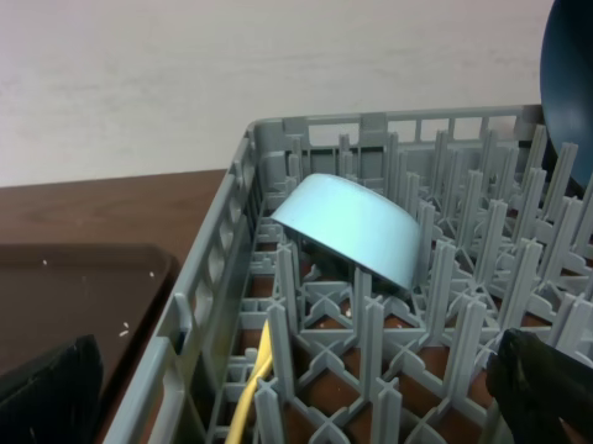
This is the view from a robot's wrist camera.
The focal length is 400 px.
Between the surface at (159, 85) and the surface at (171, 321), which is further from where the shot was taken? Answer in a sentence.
Ranking the surface at (171, 321) and the surface at (159, 85) by depth, the farther comes out as the surface at (159, 85).
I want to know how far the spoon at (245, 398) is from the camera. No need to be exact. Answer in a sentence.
Seen from the camera, the spoon at (245, 398) lies at a depth of 24 centimeters.
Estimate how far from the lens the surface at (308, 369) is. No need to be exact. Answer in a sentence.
From the lens, the surface at (308, 369) is about 29 centimeters away.
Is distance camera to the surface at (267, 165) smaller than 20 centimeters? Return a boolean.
false
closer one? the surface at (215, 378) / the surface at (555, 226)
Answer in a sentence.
Looking at the surface at (215, 378) and the surface at (555, 226), what sits nearer the lens is the surface at (215, 378).
